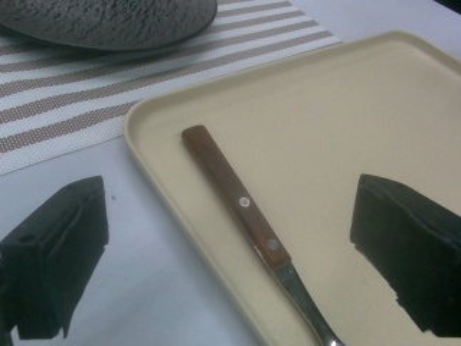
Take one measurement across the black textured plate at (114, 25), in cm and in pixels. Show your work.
Actual size ≈ 14.9 cm
Edge pixels: (5, 25), (206, 25)
Size in pixels = 206 − 5 = 201 px
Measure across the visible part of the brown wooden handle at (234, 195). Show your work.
Actual size ≈ 9.6 cm
Edge pixels: (190, 128), (281, 265)
Size in pixels = √((281 − 190)² + (265 − 128)²) = 164 px
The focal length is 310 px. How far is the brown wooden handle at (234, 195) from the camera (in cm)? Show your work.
Distance = focal length × actual size ÷ size in pixels = 310 × 9.6 ÷ 164 = 18.1 cm
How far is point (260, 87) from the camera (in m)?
0.256
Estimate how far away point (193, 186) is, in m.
0.183
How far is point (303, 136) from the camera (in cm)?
23.1
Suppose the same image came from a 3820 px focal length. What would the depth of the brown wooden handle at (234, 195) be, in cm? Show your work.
Distance = focal length × actual size ÷ size in pixels = 3820 × 9.6 ÷ 164 = 223.6 cm
